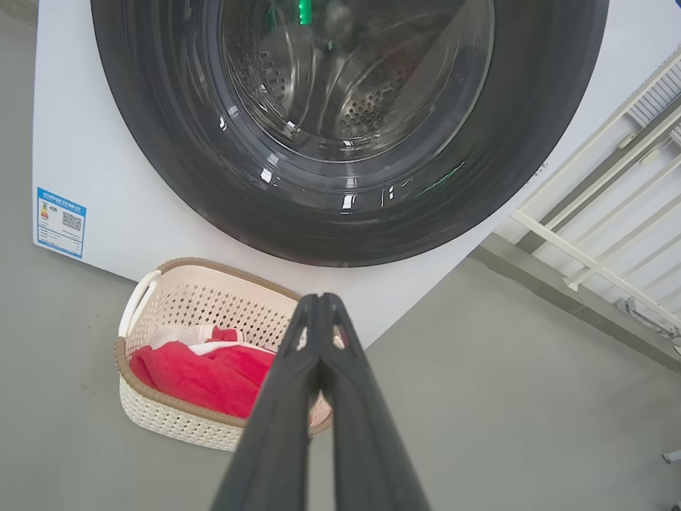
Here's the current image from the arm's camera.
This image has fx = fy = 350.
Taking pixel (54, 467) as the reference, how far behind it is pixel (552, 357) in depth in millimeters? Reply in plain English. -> It's 959 mm farther away.
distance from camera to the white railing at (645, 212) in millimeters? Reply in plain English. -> Its depth is about 1506 mm.
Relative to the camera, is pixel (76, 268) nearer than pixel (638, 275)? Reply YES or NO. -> YES
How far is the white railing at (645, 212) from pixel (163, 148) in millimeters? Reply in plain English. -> About 1868 mm, straight-line.
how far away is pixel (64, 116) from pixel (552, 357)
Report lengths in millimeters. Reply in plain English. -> About 1575 mm, straight-line.
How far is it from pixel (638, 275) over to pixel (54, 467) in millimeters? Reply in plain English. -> approx 2190 mm
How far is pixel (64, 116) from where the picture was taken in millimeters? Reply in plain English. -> It's 417 mm away.
